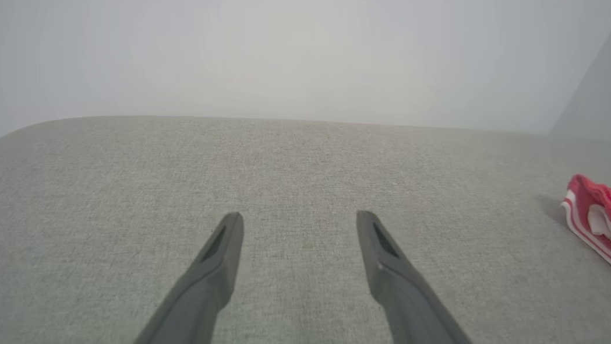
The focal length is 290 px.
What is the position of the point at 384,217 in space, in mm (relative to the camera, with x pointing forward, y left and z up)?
(225, -63, -35)

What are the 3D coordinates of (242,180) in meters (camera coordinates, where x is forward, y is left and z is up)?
(0.258, 0.058, -0.007)

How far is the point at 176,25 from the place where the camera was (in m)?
0.452

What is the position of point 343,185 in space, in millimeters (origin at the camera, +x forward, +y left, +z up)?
(256, -34, -12)

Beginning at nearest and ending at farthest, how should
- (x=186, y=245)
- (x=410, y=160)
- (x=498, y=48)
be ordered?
(x=186, y=245) → (x=410, y=160) → (x=498, y=48)

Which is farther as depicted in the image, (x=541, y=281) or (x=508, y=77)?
(x=508, y=77)

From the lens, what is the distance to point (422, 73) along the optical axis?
0.551 metres

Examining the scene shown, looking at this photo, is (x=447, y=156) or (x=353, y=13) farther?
(x=353, y=13)

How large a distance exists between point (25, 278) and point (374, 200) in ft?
0.815

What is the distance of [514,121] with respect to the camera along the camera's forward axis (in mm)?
644

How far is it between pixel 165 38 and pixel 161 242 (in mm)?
400

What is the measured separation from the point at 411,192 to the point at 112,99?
1.746 ft

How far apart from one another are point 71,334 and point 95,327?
0.46 inches

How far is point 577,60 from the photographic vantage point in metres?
0.576

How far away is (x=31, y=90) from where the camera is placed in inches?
18.74

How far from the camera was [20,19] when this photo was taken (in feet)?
1.360

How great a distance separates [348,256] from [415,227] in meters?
0.064

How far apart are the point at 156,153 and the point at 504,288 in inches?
12.63

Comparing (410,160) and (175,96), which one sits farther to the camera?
(175,96)

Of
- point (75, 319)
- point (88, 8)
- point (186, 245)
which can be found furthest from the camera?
point (88, 8)

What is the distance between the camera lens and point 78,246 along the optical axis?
0.191 metres

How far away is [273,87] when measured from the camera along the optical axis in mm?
531

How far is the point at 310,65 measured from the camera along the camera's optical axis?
0.516m
